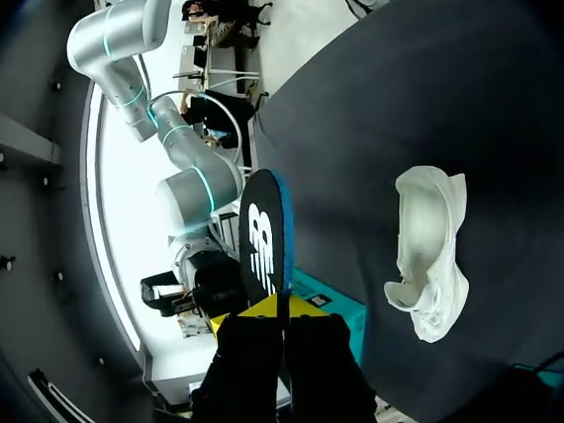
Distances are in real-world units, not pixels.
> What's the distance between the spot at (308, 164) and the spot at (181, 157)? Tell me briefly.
Roughly 33.9 cm in a straight line.
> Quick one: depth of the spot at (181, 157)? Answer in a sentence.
It's 40.3 cm away.
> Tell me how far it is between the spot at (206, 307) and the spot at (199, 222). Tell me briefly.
Roughly 18.5 cm in a straight line.
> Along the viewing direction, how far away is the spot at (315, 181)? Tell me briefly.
Estimated at 56.0 cm.
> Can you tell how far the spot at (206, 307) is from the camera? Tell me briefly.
About 22.8 cm from the camera.
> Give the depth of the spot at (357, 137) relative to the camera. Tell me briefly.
Looks like 39.7 cm.
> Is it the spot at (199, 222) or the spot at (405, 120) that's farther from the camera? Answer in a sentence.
The spot at (199, 222), it's more distant.
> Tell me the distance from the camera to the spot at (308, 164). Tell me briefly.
Approximately 57.8 cm.
